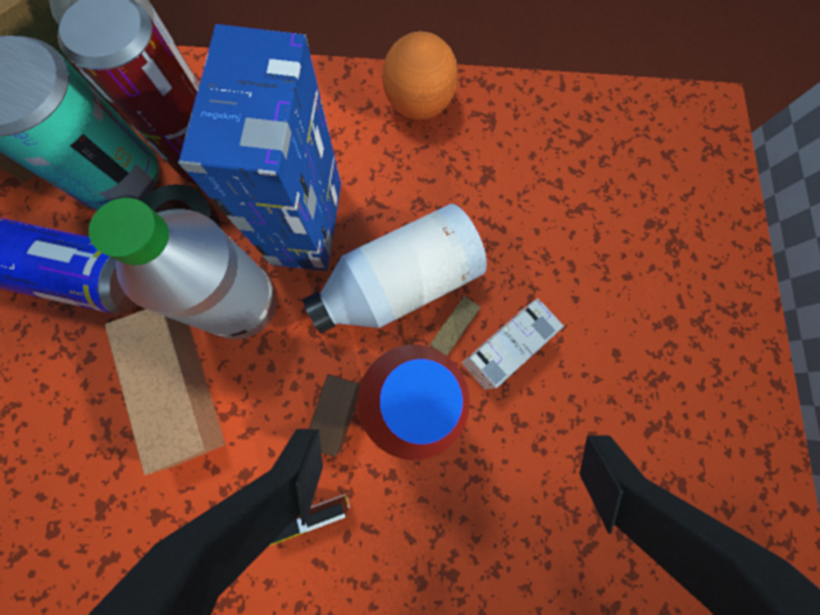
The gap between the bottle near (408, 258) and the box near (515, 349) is 4.2 cm.
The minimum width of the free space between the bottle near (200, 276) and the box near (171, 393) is 1.1 cm.
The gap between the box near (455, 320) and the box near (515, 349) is 1.3 cm.
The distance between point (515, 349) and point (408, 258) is 10.3 cm.
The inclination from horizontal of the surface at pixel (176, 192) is 2°.
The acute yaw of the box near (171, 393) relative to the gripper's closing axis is 66°.
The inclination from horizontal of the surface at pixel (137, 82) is 90°.
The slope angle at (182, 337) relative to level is 90°.
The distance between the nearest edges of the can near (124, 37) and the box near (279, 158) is 5.0 cm.
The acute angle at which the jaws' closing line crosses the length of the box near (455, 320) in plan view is 55°.
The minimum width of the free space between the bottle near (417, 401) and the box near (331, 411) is 0.9 cm.
